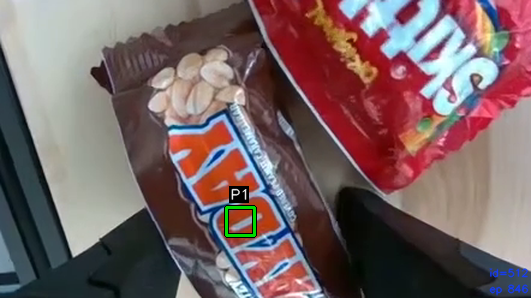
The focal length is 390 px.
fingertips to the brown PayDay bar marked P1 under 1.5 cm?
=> No.
